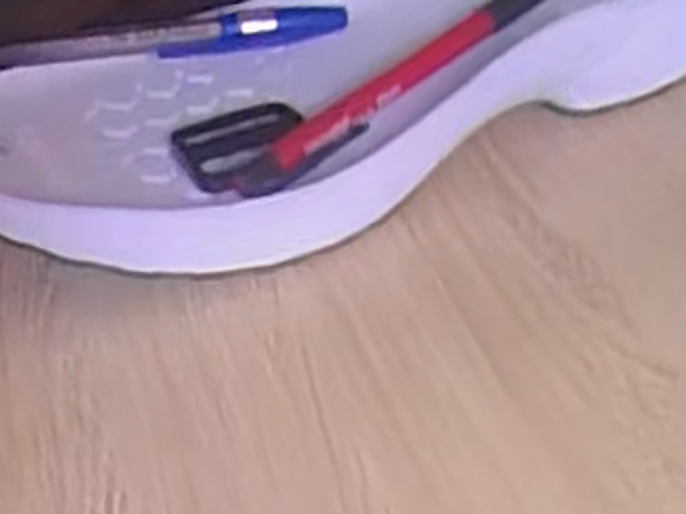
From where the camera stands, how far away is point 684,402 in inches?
12.50

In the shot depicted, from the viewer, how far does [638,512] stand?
0.294 m

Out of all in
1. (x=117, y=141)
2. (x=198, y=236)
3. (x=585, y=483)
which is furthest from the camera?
(x=117, y=141)

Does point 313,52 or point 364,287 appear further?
point 313,52

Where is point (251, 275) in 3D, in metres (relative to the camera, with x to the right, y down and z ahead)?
(-0.025, 0.005, 0.342)

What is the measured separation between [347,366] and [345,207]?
4.8 cm

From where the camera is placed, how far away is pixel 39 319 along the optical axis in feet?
1.111

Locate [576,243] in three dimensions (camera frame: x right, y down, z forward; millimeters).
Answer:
(65, -4, 357)

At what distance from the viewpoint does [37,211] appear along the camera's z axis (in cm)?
32.4

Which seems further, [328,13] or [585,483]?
[328,13]

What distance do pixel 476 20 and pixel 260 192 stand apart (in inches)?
3.71

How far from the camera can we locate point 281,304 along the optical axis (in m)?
0.339

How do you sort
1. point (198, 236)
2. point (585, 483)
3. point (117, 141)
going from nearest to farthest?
point (585, 483) → point (198, 236) → point (117, 141)

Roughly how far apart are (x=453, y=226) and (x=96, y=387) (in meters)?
0.112

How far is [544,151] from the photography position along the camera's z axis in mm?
385

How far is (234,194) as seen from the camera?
0.336m

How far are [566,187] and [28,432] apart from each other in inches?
6.68

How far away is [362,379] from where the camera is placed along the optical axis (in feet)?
1.068

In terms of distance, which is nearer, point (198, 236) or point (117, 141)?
point (198, 236)

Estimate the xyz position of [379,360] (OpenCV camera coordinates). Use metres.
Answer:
(0.009, 0.027, 0.330)

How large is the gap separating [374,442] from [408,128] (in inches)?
3.63

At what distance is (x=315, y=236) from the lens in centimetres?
34.9

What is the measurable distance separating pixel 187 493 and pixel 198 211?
0.247 feet
